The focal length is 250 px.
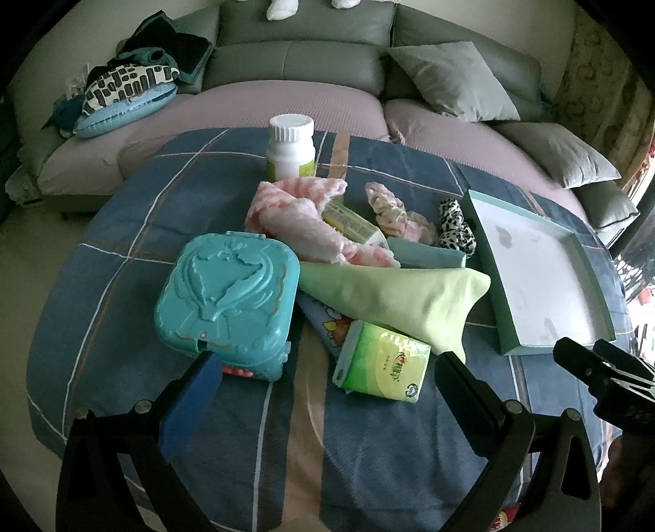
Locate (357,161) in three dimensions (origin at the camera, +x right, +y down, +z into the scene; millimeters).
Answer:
(47, -180, 345)

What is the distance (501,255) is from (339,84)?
870 mm

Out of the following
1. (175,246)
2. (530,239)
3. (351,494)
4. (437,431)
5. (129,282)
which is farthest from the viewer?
(530,239)

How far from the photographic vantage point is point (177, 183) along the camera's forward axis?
0.29m

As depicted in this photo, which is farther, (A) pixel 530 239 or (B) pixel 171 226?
(A) pixel 530 239

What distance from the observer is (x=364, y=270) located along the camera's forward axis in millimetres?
170

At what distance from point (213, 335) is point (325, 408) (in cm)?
9.9

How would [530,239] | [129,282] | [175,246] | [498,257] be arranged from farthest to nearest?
[530,239] > [498,257] > [175,246] > [129,282]

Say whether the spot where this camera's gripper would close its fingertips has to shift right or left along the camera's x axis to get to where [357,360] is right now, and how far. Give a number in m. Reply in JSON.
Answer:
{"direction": "right", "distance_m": 0.020}

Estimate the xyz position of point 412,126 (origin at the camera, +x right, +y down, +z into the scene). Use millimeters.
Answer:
(220, -393, 522)

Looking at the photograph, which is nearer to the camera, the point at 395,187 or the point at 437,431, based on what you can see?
the point at 437,431

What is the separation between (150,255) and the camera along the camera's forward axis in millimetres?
224

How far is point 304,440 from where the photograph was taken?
15.0 cm

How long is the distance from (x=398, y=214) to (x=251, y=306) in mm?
184

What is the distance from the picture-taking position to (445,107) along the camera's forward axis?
58.9cm

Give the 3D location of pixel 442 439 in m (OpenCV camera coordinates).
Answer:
(0.091, 0.123, 0.152)

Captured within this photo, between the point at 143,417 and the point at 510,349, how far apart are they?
266mm

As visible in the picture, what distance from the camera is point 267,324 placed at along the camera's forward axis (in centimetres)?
12.1

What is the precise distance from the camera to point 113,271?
205 mm

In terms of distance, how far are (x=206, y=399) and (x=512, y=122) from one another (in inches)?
42.93

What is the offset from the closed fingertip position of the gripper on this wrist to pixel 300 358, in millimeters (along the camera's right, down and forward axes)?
(-19, 24, 55)

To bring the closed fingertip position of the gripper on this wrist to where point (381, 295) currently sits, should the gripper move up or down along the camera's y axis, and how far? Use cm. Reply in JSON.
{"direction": "up", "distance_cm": 2.5}

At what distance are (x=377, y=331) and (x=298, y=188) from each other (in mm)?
170

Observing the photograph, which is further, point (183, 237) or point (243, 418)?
point (183, 237)

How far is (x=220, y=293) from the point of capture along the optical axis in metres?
0.12

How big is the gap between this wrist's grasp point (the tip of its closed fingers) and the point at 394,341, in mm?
56

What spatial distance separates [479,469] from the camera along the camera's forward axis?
0.442 feet
